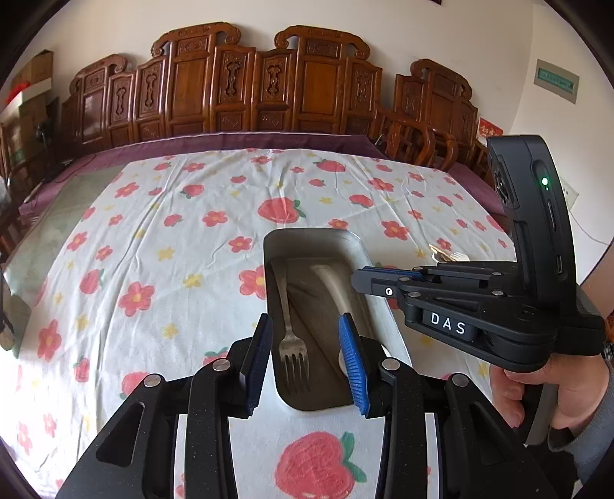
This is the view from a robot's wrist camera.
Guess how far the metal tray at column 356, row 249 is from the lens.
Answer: The camera is 0.30 metres from the metal tray at column 356, row 249.
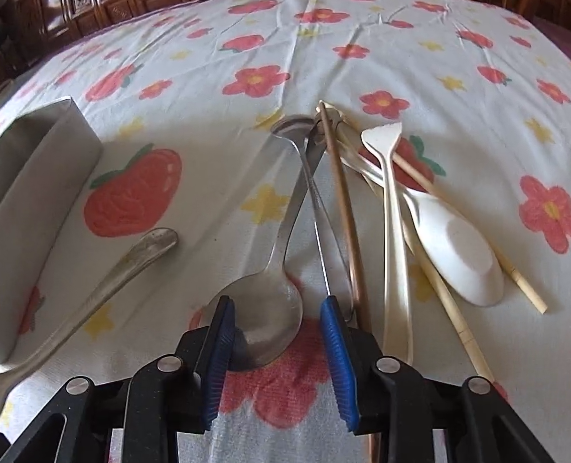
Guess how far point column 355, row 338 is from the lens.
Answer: The camera is 0.09 metres from point column 355, row 338.
